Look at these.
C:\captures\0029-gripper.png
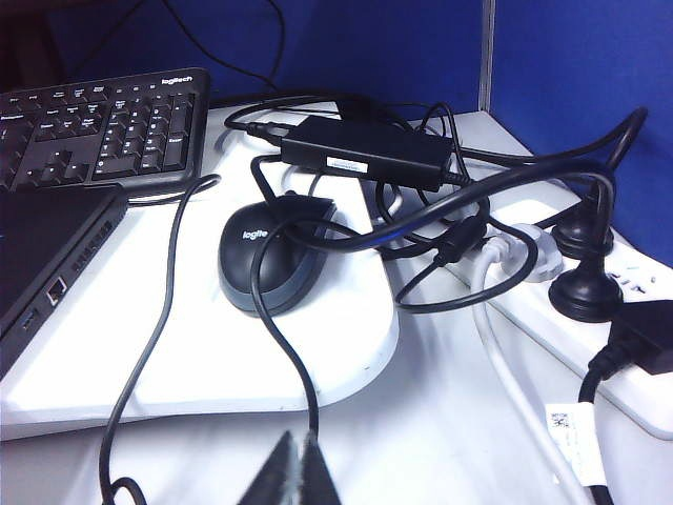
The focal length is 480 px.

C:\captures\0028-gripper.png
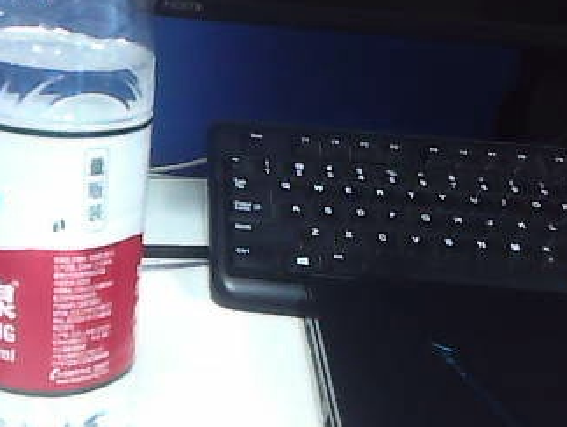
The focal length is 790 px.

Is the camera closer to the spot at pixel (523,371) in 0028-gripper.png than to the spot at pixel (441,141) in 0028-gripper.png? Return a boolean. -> true
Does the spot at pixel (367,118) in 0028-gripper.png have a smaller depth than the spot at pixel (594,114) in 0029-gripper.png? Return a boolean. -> false
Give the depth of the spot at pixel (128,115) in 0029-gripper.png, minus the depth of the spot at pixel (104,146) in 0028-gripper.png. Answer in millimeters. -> 189 mm
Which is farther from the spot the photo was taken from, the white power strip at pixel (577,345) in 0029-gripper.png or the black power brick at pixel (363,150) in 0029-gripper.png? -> the black power brick
